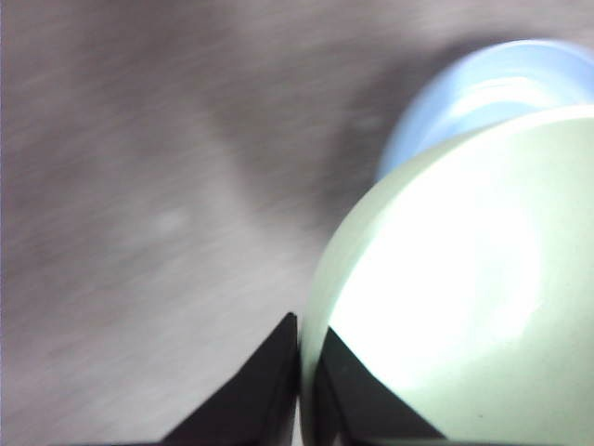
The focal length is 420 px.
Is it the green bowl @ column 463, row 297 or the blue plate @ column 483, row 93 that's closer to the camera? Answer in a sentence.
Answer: The green bowl is the nearer one.
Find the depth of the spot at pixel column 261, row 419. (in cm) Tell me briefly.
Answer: Roughly 7 centimeters from the viewpoint.
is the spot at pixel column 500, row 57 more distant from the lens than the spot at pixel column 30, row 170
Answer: Yes
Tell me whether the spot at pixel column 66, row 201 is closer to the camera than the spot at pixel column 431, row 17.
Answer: Yes
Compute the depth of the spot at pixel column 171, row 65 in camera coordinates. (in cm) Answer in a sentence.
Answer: I'd estimate 23 centimeters.
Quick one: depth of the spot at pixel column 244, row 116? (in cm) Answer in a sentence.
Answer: I'd say 24 centimeters.
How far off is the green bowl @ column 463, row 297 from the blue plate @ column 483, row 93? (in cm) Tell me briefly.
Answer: approx 17 centimeters
